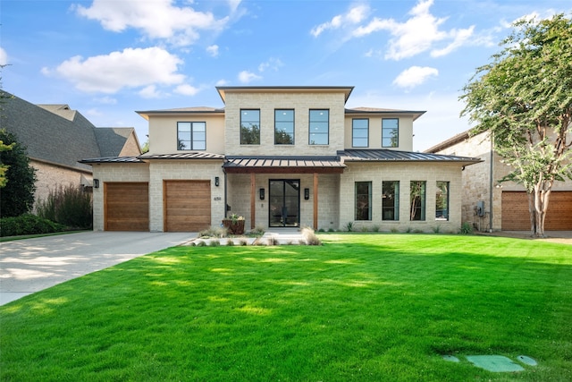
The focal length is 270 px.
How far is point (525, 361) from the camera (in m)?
2.541
